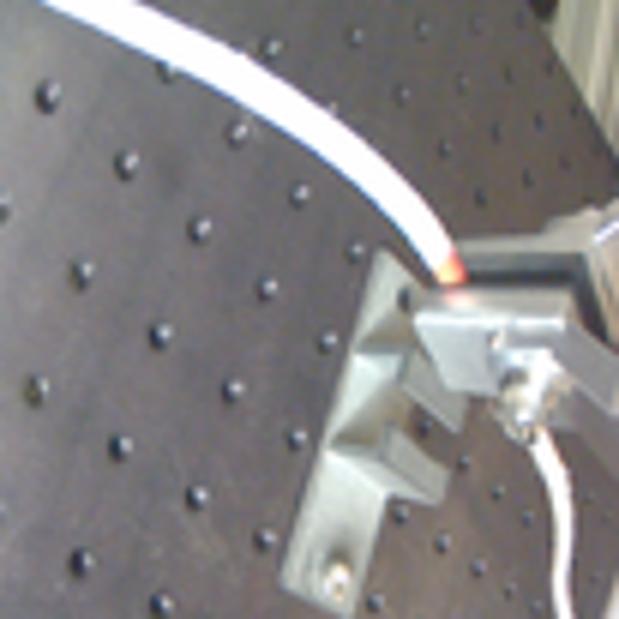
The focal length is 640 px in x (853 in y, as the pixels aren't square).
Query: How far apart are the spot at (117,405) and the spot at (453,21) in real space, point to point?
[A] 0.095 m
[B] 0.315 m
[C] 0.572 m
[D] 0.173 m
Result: D
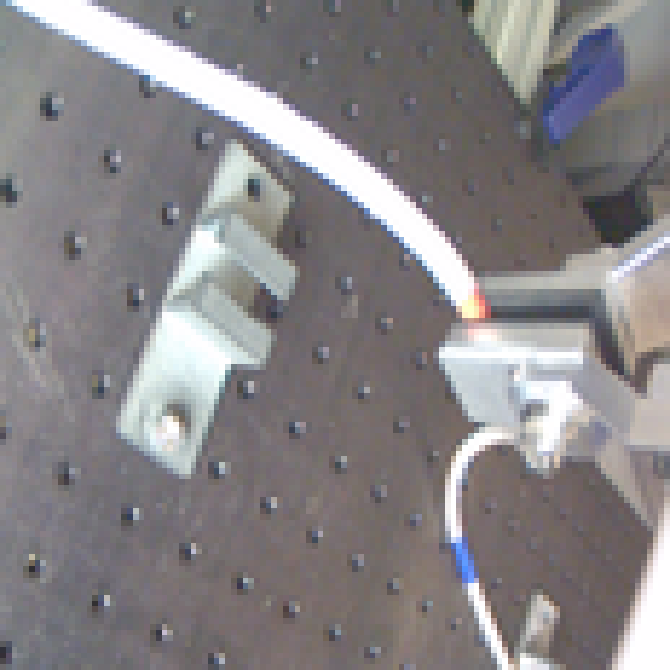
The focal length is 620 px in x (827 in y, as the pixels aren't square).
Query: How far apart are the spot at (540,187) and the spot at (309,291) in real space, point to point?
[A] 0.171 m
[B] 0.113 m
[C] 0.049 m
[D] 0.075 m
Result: A
